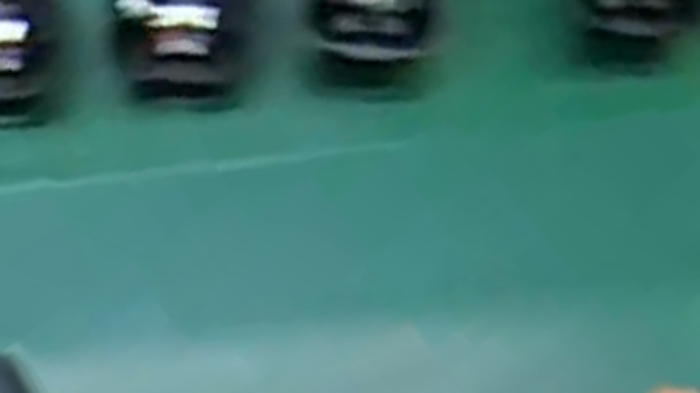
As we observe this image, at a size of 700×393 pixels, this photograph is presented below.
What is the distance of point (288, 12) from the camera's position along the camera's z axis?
44.3 centimetres

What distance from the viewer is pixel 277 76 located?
454mm

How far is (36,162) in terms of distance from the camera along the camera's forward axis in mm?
449

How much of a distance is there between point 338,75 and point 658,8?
0.102 metres

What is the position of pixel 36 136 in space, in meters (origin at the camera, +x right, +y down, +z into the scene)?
(-0.097, -0.019, 0.447)

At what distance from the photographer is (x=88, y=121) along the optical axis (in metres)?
0.446

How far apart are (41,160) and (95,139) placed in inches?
0.72

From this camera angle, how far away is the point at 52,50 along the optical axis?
441 millimetres

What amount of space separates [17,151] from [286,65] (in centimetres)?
8.7

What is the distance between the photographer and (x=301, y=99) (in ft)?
1.488

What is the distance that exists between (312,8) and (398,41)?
0.092 ft

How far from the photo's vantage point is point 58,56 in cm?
44.1

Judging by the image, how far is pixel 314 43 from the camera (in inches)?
17.41

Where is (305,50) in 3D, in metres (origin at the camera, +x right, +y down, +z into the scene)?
(-0.014, -0.045, 0.445)

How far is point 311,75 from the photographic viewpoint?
17.69 inches

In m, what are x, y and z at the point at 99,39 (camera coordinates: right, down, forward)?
(-0.076, -0.048, 0.440)
